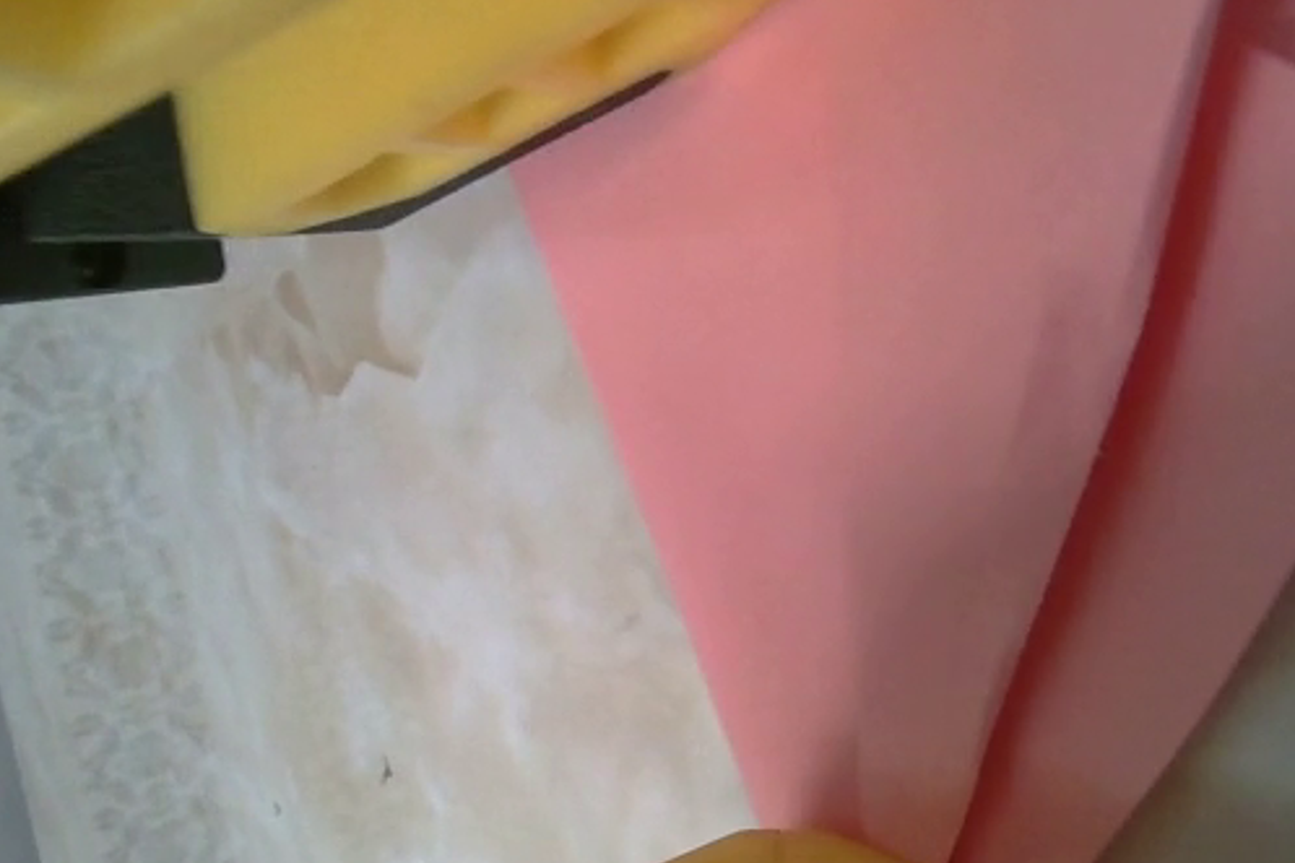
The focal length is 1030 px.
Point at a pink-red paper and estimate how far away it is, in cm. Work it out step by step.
Position in the image: (851, 263)
Opposite edges: (772, 16), (1243, 644)
Apparent size = sqrt((1243 - 772)^2 + (644 - 16)^2) = 785 px
Actual size: about 5.8 cm
Distance = focal length * actual size / apparent size = 1030 * 5.8 / 785 = 7.6 cm
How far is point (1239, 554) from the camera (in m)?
0.06
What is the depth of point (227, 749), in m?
0.24
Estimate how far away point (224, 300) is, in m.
0.18
